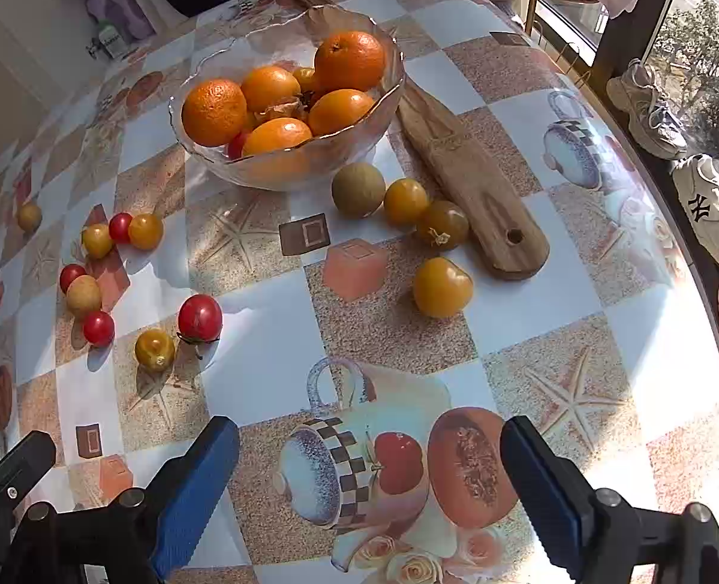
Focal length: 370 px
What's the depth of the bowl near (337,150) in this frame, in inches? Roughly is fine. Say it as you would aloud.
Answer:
six inches
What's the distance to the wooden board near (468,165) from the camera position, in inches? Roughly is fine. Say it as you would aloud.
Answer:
seven inches
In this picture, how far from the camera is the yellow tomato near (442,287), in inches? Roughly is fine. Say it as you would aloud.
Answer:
six inches
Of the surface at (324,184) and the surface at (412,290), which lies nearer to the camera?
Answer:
the surface at (412,290)
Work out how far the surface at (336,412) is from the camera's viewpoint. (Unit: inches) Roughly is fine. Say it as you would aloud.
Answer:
six inches
